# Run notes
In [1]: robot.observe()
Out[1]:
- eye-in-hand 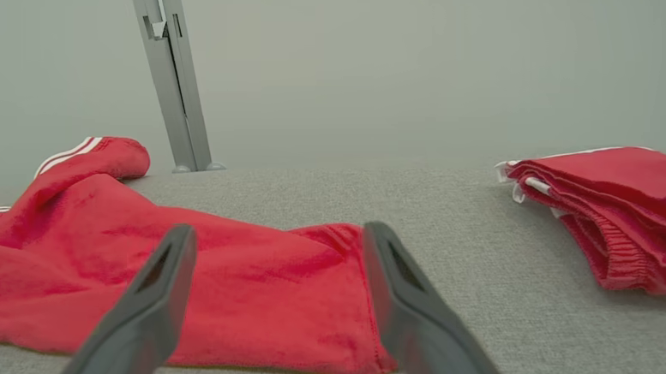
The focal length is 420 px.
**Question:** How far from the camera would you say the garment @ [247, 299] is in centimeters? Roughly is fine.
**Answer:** Roughly 24 centimetres.

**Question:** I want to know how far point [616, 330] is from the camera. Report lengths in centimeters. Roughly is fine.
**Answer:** Roughly 25 centimetres.

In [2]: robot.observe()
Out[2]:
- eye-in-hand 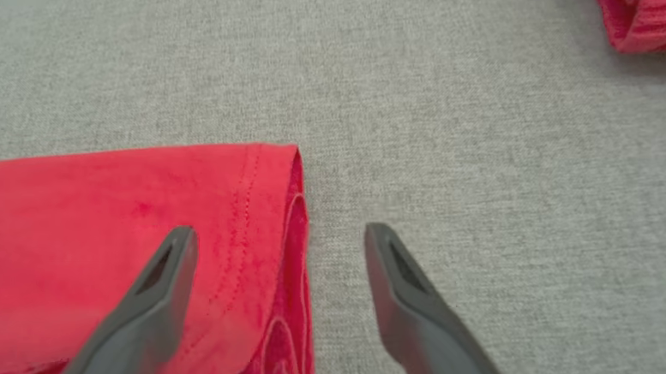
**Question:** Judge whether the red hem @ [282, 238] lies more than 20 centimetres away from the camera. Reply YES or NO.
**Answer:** NO.

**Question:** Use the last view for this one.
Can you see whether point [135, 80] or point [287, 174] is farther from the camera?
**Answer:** Point [135, 80].

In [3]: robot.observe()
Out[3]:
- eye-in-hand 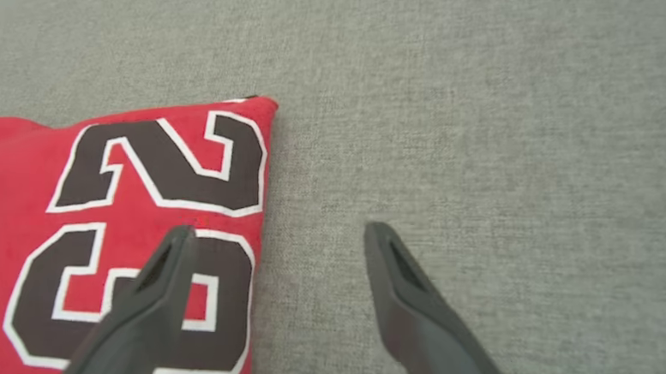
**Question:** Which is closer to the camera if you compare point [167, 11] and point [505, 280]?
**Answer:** Point [505, 280].

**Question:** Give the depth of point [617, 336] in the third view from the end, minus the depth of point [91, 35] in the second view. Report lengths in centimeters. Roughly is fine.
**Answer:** 4 centimetres.

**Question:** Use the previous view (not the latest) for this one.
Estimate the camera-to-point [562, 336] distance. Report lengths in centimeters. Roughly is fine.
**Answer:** Roughly 14 centimetres.

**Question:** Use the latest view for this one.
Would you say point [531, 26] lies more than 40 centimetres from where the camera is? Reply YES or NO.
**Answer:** NO.

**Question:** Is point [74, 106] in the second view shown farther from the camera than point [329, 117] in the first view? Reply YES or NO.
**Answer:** NO.

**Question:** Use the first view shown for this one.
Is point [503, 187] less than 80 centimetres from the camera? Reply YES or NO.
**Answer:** YES.

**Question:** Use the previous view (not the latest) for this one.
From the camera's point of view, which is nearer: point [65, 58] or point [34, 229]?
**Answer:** Point [34, 229].

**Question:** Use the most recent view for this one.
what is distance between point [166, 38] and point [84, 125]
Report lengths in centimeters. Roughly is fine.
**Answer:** Roughly 10 centimetres.

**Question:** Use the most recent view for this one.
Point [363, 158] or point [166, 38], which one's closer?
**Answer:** Point [363, 158].

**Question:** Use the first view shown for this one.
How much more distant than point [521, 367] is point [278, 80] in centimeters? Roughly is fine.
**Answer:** Roughly 48 centimetres.

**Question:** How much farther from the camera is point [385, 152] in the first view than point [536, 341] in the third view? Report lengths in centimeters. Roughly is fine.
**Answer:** 66 centimetres.

